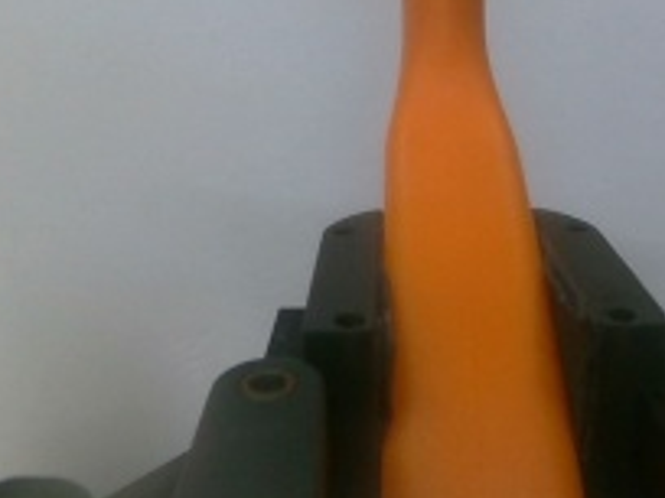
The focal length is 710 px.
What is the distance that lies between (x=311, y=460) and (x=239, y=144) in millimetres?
190

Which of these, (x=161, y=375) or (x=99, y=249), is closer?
(x=161, y=375)

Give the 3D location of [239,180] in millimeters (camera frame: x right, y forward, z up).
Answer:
(-29, 230, 22)

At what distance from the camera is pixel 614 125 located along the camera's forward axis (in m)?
0.23

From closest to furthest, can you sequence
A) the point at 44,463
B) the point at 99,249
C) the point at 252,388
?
1. the point at 252,388
2. the point at 44,463
3. the point at 99,249

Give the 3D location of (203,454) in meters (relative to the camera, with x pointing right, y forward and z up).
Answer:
(-0.011, 0.063, -0.018)

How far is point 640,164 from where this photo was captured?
0.22m

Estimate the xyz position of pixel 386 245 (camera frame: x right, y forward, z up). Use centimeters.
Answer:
(0.8, 10.3, 0.1)

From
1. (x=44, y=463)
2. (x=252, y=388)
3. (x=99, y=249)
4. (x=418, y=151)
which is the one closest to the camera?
(x=252, y=388)

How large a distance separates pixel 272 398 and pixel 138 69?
229 mm

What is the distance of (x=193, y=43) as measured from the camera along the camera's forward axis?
0.926ft

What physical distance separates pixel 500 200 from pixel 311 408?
0.158 ft

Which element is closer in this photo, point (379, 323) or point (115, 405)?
point (379, 323)

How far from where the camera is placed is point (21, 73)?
0.28 meters

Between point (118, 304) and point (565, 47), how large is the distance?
188 millimetres

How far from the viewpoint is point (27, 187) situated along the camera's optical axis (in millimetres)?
234

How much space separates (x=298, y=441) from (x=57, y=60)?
25.6 cm

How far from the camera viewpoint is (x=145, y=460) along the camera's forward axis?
0.557 ft

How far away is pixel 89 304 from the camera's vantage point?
0.661 feet

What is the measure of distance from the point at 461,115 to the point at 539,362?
0.180ft

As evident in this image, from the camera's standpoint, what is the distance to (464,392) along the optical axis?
0.08m

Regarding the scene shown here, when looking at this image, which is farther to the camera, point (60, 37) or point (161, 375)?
point (60, 37)

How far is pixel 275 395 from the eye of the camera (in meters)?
0.07
